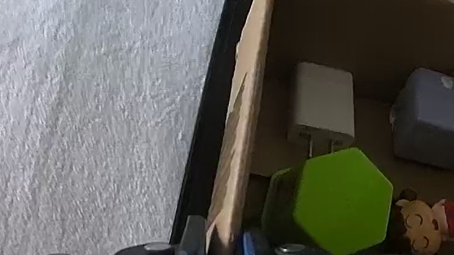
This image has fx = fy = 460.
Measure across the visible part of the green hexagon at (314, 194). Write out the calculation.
True size ≈ 5.7 cm
Edges: (269, 186), (390, 210)
Apparent size = √((390 - 269)² + (210 - 186)²) = 123 px
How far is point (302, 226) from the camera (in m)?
0.186
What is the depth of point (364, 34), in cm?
24.0
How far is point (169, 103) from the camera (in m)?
0.278
